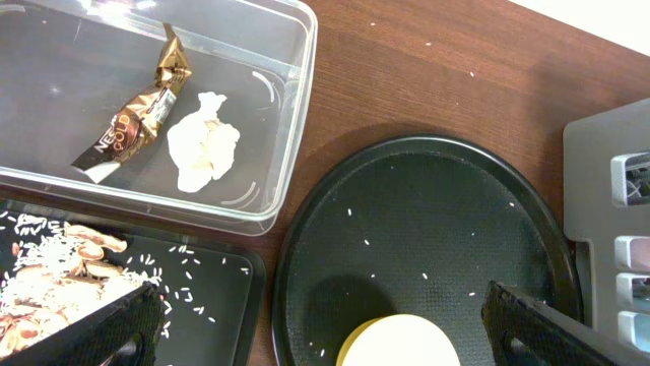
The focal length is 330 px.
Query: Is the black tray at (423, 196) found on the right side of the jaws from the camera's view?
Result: yes
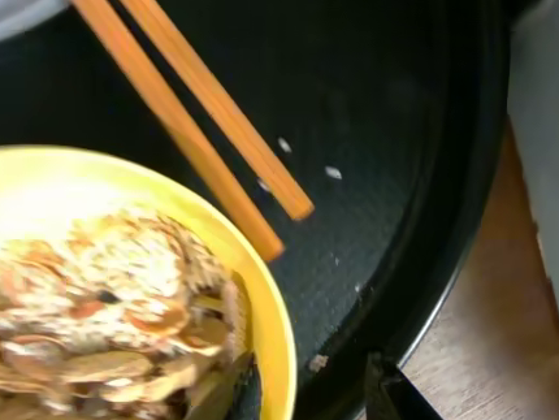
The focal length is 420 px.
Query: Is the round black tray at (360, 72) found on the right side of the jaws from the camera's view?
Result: yes
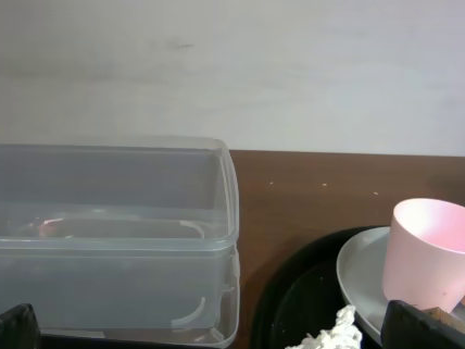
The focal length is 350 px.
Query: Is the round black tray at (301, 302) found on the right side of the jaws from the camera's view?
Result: yes
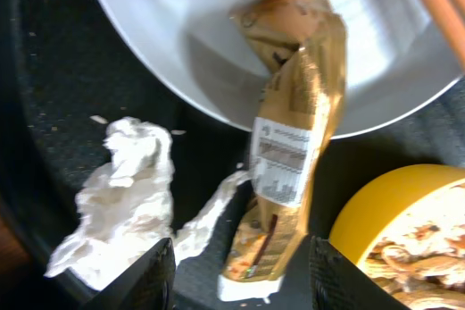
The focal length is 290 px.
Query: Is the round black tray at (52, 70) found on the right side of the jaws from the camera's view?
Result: no
